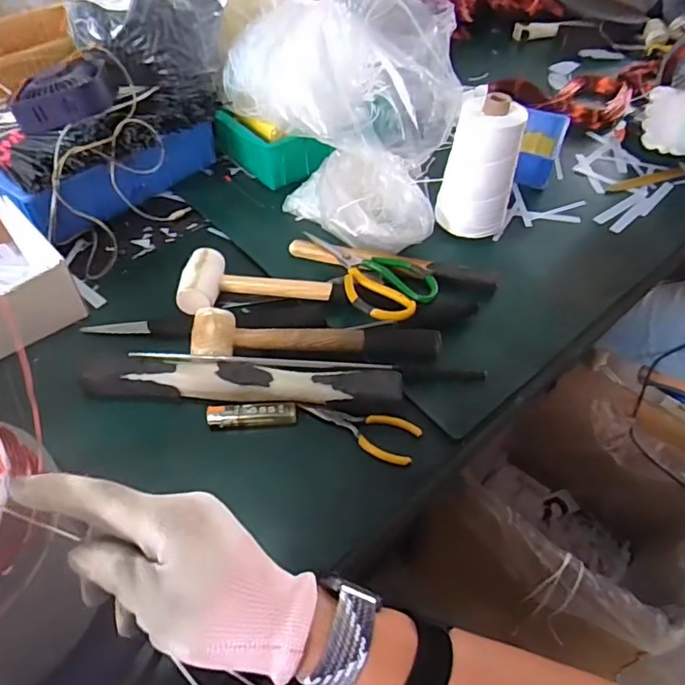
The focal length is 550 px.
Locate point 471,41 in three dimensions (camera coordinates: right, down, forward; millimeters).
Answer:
(301, -701, 1283)

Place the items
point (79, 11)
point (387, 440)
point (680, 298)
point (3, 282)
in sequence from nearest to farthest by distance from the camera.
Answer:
point (387, 440)
point (3, 282)
point (79, 11)
point (680, 298)

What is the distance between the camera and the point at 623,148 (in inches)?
36.96

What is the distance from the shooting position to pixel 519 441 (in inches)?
48.89

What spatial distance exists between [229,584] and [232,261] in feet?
1.609

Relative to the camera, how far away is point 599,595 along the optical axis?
2.470 feet

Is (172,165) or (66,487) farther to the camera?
(172,165)

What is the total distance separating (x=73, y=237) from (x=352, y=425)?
471 mm

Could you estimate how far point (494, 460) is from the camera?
4.123 feet

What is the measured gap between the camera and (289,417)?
1.776 feet

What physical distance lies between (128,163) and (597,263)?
2.104 feet

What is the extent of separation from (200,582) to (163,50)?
0.727 meters

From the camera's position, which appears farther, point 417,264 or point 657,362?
point 657,362

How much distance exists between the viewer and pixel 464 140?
0.682m

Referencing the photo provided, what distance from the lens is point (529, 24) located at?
1.247 meters

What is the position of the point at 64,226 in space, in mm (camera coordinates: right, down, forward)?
(-367, -153, 729)

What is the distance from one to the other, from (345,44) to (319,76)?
0.052m

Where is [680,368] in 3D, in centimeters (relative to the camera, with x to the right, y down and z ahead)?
(60.7, 4.8, 99.0)

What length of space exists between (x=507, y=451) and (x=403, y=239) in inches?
29.49

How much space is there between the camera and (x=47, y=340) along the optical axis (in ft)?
1.998

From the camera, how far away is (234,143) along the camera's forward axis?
827 millimetres

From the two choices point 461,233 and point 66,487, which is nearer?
point 66,487

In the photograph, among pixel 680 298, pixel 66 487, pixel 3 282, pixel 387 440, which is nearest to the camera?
pixel 66 487
